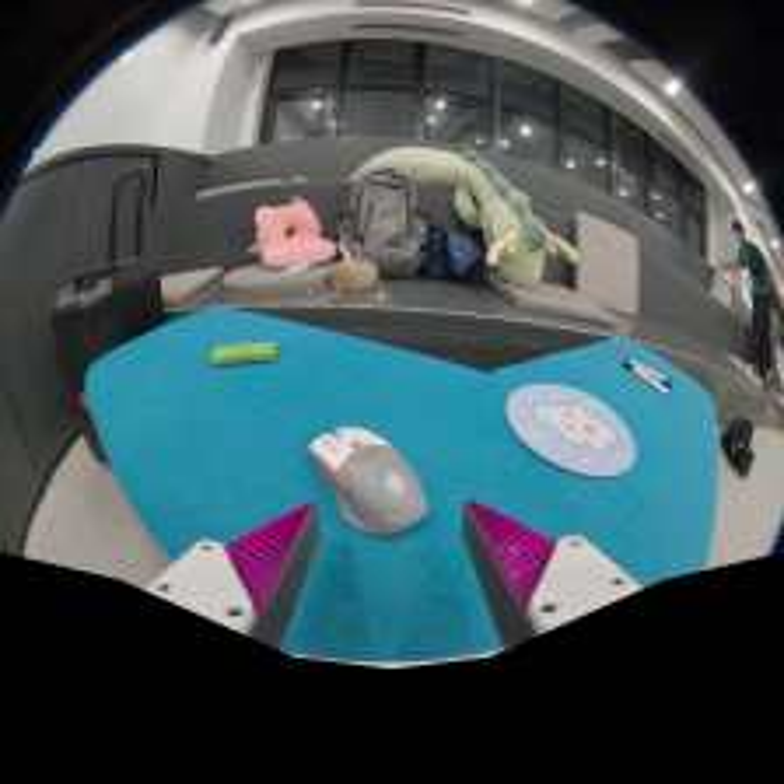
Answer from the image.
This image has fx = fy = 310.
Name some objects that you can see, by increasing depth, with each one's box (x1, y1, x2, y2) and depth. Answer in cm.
- gray computer mouse: [308, 427, 430, 536], 22.3 cm
- round mouse pad: [508, 385, 637, 476], 34.6 cm
- green case: [210, 340, 280, 368], 43.8 cm
- beige cushion: [161, 266, 224, 304], 80.6 cm
- beige cushion: [224, 262, 332, 294], 88.5 cm
- green dragon plush toy: [350, 147, 578, 287], 91.0 cm
- beige cushion: [483, 270, 616, 329], 93.0 cm
- gray backpack: [336, 168, 427, 276], 100.3 cm
- dark blue bag: [420, 228, 486, 280], 105.5 cm
- pink neck pillow: [248, 200, 336, 266], 107.2 cm
- beige cushion: [574, 214, 640, 315], 114.5 cm

